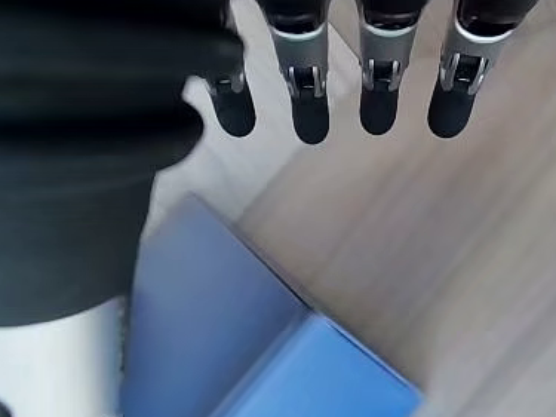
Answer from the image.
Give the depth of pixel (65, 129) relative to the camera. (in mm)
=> 47mm
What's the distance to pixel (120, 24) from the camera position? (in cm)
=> 4.6cm
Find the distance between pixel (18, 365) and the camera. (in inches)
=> 2.3in
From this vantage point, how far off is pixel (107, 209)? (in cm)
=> 5.5cm
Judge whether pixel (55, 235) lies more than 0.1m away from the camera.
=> nope
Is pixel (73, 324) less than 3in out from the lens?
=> yep
